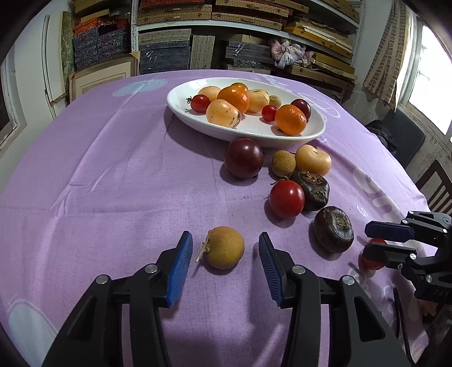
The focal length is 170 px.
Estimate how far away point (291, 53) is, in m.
0.952
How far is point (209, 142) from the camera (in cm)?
21.5
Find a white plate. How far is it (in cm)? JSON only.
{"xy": [316, 135], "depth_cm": 19.0}
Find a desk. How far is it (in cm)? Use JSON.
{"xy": [113, 181], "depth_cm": 15.9}
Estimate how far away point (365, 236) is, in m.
0.144
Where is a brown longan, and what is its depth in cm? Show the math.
Pixel: (225, 247)
Edges: (221, 270), (229, 226)
Apparent span = √((229 - 221)² + (270 - 226)²) = 45 px
True span ≈ 3.0 cm
Depth = focal length × true span / apparent span = 170 × 3.0 / 45 = 11.3 cm
